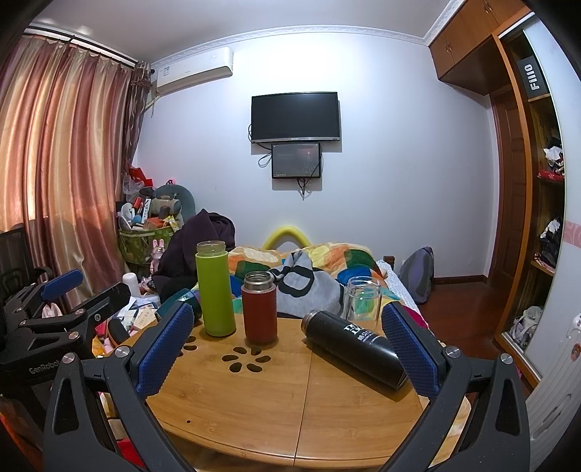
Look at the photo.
Prompt: am i right that the shorter red flask at (259, 308) is further from camera than the round wooden table at (283, 399)
Response: yes

Prompt: I'm trying to tell which is farther from the camera, the black flask at (354, 346) or the tall green bottle at (214, 288).
Response: the tall green bottle

Prompt: How far off is the round wooden table at (283, 399) from the black flask at (354, 346)?
Response: ~125 mm

Prompt: Estimate the camera's range to the spot at pixel (405, 171).
Response: ~1654 mm

Prompt: how far the spot at pixel (447, 197) from the shorter red flask at (259, 308)
Response: ~2055 mm

